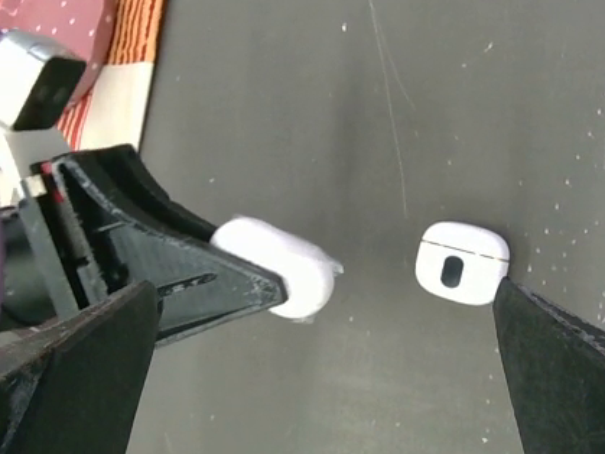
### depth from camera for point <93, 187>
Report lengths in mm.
Roughly 264 mm.

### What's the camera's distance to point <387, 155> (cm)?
Point <387, 155> sits about 38.1 cm away.

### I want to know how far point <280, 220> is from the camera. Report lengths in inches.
I'd estimate 16.7 in.

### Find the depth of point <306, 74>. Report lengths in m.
The depth is 0.428 m.

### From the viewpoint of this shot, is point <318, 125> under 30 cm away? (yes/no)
no

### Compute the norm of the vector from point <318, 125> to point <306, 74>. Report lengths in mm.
Around 43 mm.

